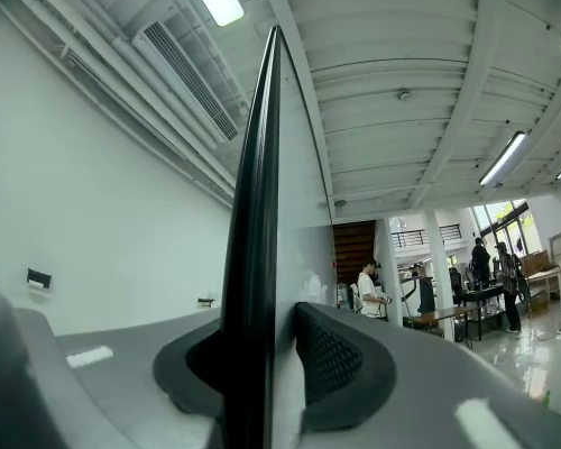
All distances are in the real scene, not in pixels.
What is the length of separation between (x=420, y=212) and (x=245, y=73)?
3.484 m

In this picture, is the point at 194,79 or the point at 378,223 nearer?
the point at 194,79

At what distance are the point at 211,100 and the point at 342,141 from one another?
4.551ft

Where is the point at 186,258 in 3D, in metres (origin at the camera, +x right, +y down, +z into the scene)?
(-1.027, 0.377, 1.700)

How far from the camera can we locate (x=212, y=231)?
2.176 metres

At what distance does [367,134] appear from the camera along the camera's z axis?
62.18 inches

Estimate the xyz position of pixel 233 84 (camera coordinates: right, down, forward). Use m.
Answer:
(-0.383, -1.155, 1.136)

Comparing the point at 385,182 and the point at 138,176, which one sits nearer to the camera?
the point at 138,176

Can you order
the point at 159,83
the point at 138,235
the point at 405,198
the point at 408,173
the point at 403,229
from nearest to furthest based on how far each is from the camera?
the point at 159,83
the point at 138,235
the point at 408,173
the point at 405,198
the point at 403,229

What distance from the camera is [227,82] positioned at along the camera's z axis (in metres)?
1.112

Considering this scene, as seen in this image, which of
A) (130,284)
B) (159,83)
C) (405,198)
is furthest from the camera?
(405,198)

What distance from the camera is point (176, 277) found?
1.531 m

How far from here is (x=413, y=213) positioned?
273.7 centimetres

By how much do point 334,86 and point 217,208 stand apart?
203.2 centimetres

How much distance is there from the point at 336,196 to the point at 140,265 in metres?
2.467

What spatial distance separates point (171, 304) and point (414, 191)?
3870 millimetres

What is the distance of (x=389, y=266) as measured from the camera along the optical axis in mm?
2838

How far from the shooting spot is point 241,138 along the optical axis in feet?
5.609

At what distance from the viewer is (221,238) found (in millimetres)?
2316

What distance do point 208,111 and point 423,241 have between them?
5541mm

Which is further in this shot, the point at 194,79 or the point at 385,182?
the point at 385,182

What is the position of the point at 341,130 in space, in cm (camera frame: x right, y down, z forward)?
(63.6, -97.3, 157.1)

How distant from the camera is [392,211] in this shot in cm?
289.2
